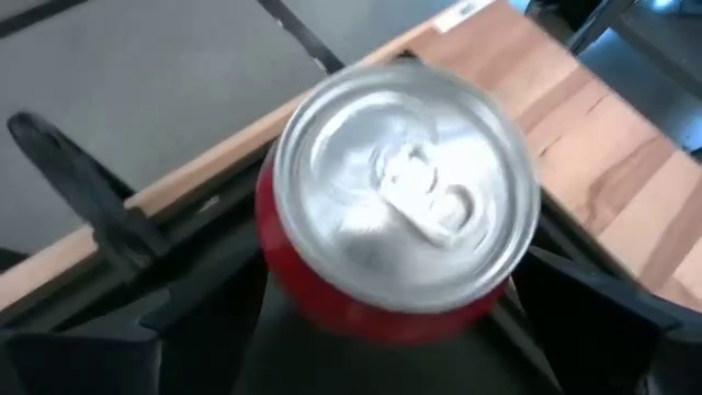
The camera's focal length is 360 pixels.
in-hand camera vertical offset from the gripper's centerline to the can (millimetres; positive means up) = 33
